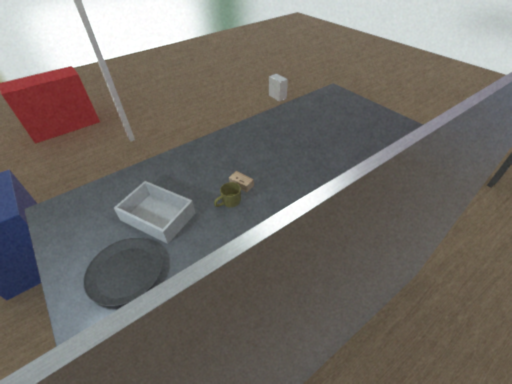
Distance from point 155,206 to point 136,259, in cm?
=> About 21.8 centimetres
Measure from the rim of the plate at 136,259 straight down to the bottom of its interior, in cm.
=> About 1.6 centimetres
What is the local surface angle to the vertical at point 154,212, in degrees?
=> About 90°
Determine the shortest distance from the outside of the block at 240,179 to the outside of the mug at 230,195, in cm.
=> About 3.0 centimetres
